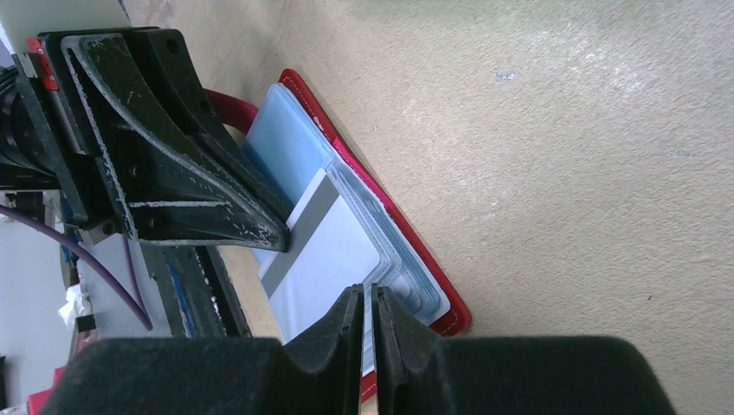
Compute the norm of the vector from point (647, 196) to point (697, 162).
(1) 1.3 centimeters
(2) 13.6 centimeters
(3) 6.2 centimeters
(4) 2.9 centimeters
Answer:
1
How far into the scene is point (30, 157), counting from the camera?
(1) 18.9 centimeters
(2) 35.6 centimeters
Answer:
1
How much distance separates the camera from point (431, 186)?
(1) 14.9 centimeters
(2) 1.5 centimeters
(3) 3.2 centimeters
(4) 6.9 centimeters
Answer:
1
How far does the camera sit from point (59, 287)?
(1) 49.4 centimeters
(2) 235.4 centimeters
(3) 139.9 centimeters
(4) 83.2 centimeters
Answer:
2
